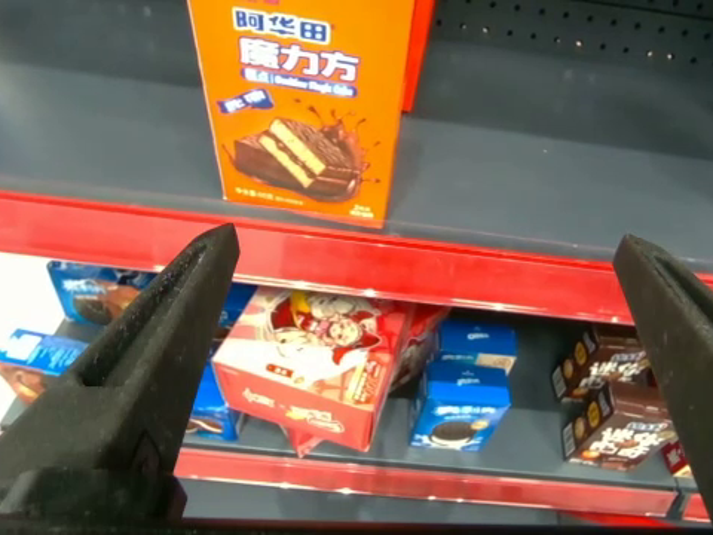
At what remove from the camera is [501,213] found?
12.37 inches

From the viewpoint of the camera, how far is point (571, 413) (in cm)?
63.1

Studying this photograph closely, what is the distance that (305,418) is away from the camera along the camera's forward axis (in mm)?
450

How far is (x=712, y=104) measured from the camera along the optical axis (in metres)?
0.441

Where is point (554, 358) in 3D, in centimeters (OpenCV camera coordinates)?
(29.8, 13.7, 70.6)

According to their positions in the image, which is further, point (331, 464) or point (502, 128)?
point (331, 464)

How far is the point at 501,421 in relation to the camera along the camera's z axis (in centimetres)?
64.0

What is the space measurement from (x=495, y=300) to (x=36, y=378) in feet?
1.744

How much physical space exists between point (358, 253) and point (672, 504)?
0.610 m

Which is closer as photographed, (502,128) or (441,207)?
(441,207)

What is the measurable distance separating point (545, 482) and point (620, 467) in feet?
0.326

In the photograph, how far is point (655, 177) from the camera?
0.356m

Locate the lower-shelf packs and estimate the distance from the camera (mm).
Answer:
(357, 370), 433 mm

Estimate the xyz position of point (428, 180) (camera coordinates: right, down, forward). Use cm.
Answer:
(5.0, -5.9, 33.0)

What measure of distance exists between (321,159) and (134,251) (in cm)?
13.9

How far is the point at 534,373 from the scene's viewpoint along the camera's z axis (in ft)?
2.254

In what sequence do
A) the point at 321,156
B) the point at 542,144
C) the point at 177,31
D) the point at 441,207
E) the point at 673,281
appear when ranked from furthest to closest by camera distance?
the point at 177,31 > the point at 542,144 > the point at 441,207 > the point at 321,156 > the point at 673,281

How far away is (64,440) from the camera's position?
71 millimetres
